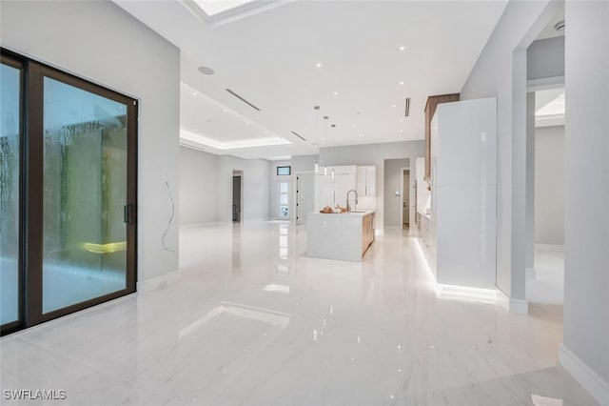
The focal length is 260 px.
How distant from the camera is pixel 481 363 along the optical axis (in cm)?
183

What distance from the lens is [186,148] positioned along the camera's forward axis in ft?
35.0

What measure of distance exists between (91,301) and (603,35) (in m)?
4.63

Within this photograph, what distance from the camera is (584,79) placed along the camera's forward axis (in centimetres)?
163

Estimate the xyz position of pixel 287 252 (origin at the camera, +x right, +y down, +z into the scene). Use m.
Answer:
(-0.37, 1.09, 5.85)

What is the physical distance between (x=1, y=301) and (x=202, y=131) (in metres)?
8.09

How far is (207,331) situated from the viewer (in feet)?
7.50

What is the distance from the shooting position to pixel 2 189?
2197 mm

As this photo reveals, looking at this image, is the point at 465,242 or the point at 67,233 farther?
the point at 465,242

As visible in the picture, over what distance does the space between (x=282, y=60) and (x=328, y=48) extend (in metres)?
0.79

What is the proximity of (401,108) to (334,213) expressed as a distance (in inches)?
123

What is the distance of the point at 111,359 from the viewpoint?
186cm

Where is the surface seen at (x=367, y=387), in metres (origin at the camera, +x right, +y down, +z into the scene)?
(0.38, 1.12, 1.59)

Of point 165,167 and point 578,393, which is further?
point 165,167

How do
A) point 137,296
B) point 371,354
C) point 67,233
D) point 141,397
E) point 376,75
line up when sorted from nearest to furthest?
point 141,397, point 371,354, point 67,233, point 137,296, point 376,75

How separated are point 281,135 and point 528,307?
308 inches

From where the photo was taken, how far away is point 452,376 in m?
1.69

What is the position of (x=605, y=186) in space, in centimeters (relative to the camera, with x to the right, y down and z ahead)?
(166, -9, 145)

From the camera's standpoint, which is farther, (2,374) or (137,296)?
(137,296)

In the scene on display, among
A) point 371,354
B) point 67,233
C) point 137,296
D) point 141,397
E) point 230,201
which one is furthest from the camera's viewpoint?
point 230,201

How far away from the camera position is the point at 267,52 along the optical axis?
12.8ft

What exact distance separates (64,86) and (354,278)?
406 centimetres

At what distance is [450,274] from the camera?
3.34 m
